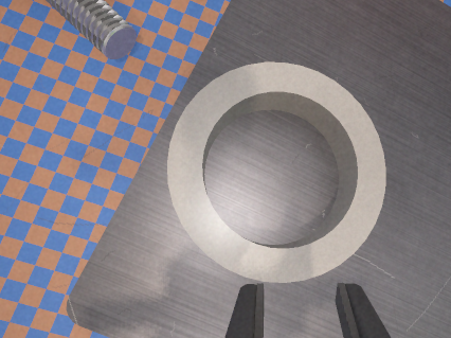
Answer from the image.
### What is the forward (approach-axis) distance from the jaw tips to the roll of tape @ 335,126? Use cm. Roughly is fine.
9 cm

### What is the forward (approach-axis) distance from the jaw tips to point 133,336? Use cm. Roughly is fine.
3 cm

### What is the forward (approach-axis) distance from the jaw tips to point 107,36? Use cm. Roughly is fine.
9 cm

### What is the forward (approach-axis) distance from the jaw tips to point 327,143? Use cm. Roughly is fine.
10 cm

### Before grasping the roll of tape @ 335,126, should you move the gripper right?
yes

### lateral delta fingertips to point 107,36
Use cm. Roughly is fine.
8 cm left

